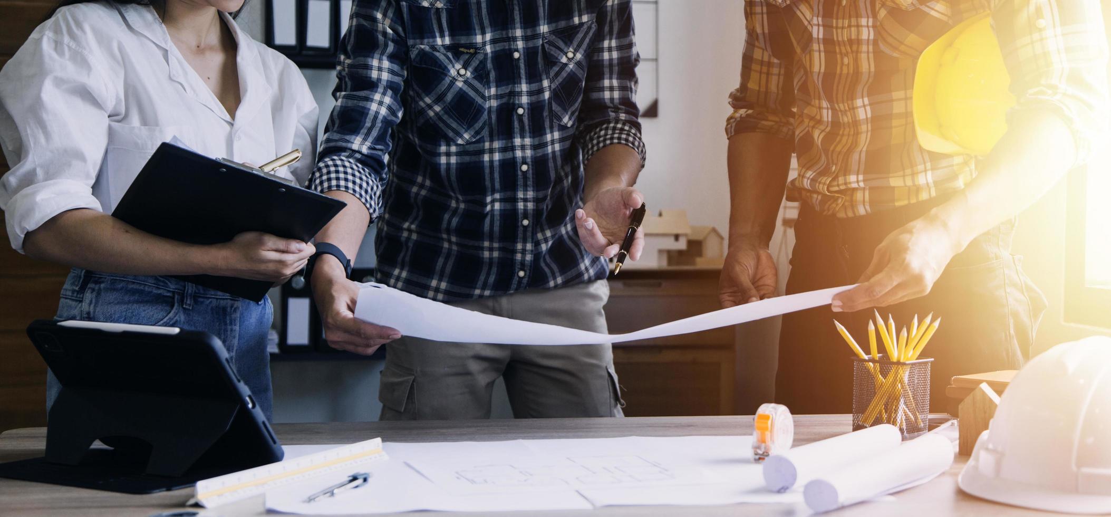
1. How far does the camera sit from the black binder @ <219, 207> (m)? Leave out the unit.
1.50
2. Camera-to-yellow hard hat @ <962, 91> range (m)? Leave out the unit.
1.67
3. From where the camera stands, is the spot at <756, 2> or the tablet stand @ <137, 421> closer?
tablet stand @ <137, 421>
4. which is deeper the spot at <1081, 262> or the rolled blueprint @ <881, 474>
spot at <1081, 262>
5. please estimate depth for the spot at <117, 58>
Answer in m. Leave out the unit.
1.76
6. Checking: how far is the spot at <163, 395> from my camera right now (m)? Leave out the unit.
1.30
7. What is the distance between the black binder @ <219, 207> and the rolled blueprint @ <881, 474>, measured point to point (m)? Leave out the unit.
0.96
